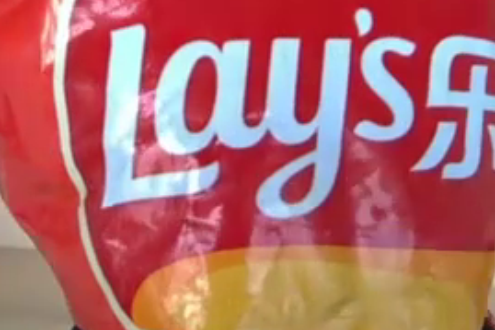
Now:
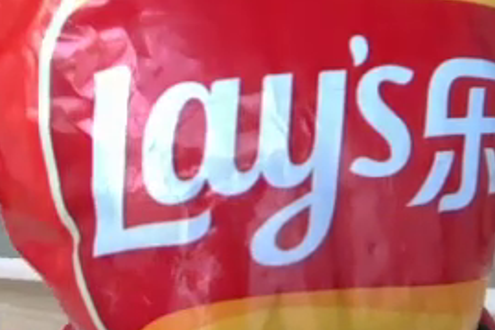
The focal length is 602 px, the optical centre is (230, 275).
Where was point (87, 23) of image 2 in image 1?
moved
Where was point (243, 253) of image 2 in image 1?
moved
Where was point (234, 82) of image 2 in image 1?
moved
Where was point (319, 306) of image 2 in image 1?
moved
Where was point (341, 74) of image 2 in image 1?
moved
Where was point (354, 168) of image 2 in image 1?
moved
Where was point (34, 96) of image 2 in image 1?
moved
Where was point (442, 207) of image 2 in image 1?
moved
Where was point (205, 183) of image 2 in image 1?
moved
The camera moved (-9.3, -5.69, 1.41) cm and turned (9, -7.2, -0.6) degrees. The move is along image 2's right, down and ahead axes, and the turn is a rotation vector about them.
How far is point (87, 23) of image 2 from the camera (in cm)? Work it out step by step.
Same point in image 1: it moved, so can't triangulate
Depth by eye ≈ 6.0 cm
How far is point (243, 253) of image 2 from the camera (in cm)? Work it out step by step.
Same point in image 1: it moved, so can't triangulate
Depth by eye ≈ 6.5 cm
